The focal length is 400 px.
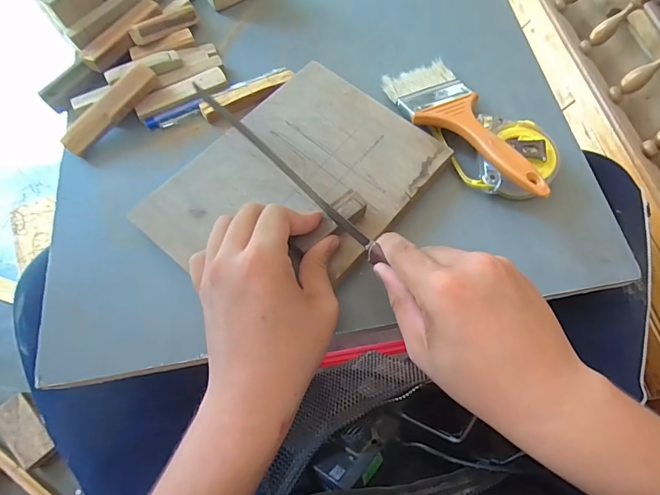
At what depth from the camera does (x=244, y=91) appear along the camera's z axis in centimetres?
37.4

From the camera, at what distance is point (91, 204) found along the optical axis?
0.364m

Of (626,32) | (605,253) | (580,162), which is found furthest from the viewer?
(626,32)

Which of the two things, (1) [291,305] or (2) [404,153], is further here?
(2) [404,153]

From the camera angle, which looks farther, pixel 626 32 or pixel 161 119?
pixel 626 32

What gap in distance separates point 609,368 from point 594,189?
0.554 ft

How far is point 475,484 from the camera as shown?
273 mm

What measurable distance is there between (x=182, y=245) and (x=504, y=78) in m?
0.337

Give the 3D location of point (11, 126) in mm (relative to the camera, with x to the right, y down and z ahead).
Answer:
(-1067, -407, 1425)

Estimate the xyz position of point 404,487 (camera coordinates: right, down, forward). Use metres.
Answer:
(0.051, 0.163, 0.267)

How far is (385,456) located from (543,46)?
71.8 cm

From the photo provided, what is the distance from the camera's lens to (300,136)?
0.344m

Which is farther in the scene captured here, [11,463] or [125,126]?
[11,463]

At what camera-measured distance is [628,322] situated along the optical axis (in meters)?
0.362

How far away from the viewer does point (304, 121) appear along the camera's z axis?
35.1cm

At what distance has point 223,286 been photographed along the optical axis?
231mm

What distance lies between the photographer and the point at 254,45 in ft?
1.352

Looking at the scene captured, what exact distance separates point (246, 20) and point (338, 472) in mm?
439

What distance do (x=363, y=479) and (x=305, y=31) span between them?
1.384 feet

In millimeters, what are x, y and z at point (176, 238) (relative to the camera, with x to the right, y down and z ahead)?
(-114, -7, 308)

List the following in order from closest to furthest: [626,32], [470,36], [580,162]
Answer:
[580,162], [470,36], [626,32]

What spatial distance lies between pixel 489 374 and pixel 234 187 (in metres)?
0.230

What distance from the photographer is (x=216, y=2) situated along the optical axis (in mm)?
430
